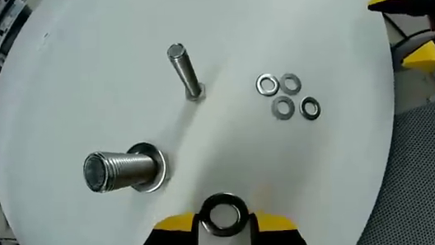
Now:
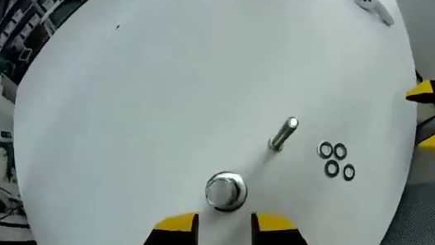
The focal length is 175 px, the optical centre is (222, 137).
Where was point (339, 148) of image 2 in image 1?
[288, 81]
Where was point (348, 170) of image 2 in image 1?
[308, 106]
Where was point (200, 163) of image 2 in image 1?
[120, 139]
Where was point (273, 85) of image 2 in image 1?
[188, 29]
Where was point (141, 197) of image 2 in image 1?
[82, 193]
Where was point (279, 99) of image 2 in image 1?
[197, 41]
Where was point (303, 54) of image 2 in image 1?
out of view
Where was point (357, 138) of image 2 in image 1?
[314, 65]
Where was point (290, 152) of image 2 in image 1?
[218, 98]
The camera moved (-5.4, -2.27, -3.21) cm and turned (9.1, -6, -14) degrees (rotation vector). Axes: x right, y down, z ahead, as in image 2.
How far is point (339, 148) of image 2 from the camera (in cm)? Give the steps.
Match in image 1: (288, 81)
Lens distortion: too large to triangulate
Estimated depth ≈ 16.8 cm
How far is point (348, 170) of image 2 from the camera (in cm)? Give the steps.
Match in image 1: (308, 106)
Lens distortion: too large to triangulate
Estimated depth ≈ 15.9 cm
